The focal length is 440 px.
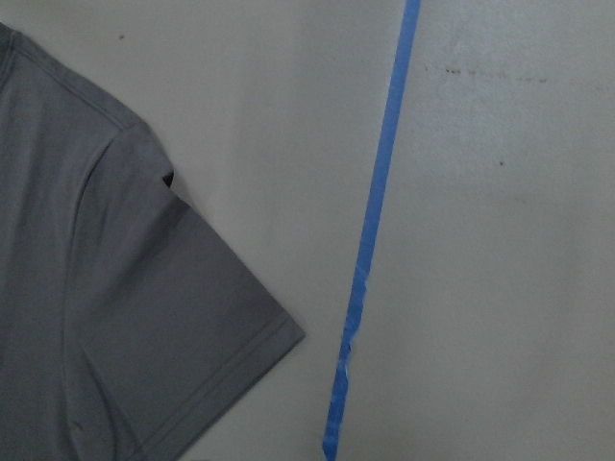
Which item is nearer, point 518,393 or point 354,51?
point 518,393

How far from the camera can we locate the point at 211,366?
306mm

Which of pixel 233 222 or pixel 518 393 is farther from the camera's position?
pixel 233 222

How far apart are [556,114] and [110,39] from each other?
32.9cm

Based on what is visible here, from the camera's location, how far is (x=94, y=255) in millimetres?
329

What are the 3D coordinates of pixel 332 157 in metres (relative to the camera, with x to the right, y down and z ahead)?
(0.017, -0.050, 0.308)

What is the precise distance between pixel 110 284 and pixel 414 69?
26.4 cm

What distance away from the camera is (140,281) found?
321mm

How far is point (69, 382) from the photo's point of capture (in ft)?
1.05

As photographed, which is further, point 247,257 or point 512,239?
point 247,257

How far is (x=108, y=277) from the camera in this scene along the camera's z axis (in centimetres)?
32.6

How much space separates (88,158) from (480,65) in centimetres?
29.1

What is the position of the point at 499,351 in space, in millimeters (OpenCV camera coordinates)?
(119, 77, 278)

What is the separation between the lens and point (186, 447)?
302 millimetres

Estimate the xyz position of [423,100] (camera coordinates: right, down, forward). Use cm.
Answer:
(7.8, -8.7, 30.1)

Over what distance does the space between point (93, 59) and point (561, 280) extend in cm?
37.1

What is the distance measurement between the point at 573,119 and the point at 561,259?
9.1cm

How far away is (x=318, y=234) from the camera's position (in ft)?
1.00

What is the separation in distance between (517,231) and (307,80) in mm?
175

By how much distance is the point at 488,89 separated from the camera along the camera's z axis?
0.29 m

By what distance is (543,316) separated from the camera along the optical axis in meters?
0.28
